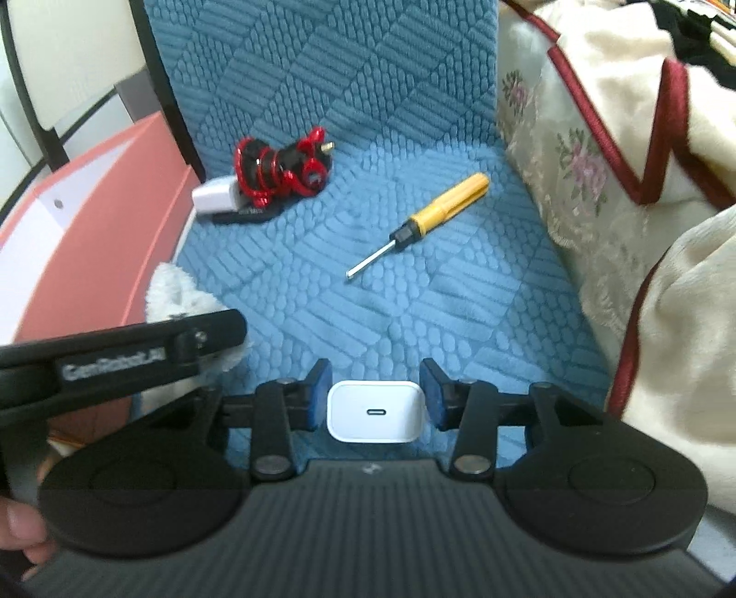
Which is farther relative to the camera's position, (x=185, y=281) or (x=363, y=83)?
(x=363, y=83)

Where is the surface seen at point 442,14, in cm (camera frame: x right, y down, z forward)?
(6.5, -25.1, 24.1)

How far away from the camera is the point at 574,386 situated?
17.7 centimetres

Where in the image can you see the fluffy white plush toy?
(183, 299)

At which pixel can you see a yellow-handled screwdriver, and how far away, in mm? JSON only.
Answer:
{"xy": [418, 226], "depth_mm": 263}

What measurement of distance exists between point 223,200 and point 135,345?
0.248 meters

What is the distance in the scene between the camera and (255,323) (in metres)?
0.244

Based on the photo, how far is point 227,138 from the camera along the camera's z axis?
13.37 inches

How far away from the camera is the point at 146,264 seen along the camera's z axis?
0.869 feet

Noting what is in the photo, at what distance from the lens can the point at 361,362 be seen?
214 millimetres

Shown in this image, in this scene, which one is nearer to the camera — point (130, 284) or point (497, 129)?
point (130, 284)

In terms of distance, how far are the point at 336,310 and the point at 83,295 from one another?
0.643 feet

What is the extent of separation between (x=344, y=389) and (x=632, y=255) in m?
0.163

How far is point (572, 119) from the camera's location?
0.199m

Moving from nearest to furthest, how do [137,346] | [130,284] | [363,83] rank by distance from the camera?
[137,346] → [130,284] → [363,83]

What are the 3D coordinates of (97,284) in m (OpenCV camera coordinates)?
(-0.213, 0.001, 0.201)

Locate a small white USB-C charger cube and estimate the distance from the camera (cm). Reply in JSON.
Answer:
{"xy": [375, 410], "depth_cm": 12.1}

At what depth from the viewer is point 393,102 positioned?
1.045 feet

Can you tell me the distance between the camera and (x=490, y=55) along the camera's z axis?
26.9 cm

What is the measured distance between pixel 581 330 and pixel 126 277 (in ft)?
1.168
